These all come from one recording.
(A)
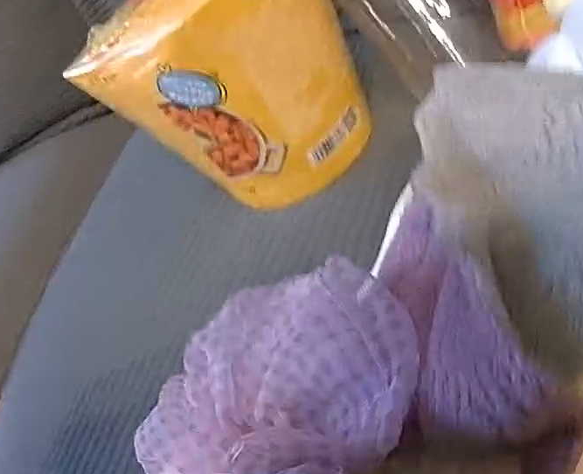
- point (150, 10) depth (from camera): 202 mm
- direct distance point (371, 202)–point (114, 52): 126 mm
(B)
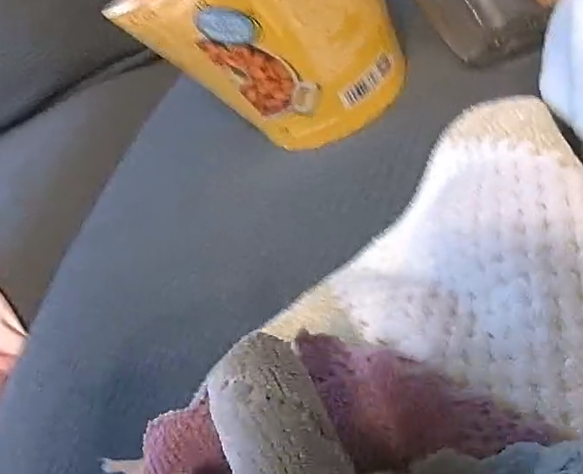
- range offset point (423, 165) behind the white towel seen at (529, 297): 106 mm
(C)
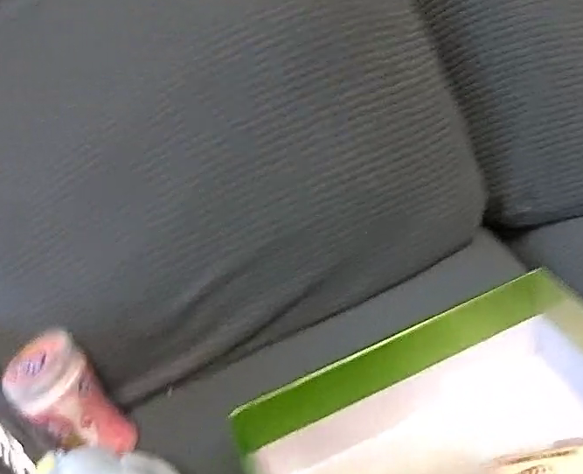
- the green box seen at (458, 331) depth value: 291 mm
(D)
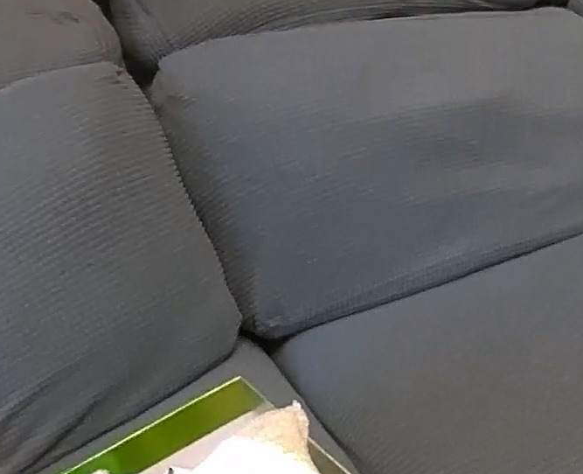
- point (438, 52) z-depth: 625 mm
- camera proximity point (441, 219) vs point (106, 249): point (106, 249)
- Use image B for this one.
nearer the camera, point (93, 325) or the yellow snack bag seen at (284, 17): the yellow snack bag seen at (284, 17)
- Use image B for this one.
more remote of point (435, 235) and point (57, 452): point (57, 452)
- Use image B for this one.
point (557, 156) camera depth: 132 mm
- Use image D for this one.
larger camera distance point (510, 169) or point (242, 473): point (510, 169)
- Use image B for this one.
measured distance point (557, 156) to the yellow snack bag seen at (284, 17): 123 mm
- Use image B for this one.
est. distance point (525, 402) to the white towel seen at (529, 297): 24 mm
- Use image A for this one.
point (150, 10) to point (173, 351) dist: 152 mm
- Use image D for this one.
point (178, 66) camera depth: 569 mm
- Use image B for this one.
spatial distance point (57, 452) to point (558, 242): 243 mm
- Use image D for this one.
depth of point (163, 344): 506 mm
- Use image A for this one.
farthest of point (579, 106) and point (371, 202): point (371, 202)
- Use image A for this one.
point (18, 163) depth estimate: 463 mm
